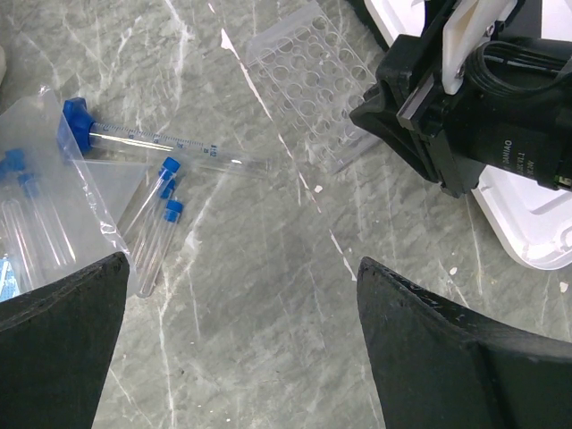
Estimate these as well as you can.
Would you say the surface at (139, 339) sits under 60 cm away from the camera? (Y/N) Y.
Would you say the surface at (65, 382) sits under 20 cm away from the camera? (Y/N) Y.
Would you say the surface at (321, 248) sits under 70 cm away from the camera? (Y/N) Y.
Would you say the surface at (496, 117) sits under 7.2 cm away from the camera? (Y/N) N.
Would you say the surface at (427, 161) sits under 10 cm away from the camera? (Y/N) N.
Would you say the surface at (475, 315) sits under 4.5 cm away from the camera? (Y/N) N.
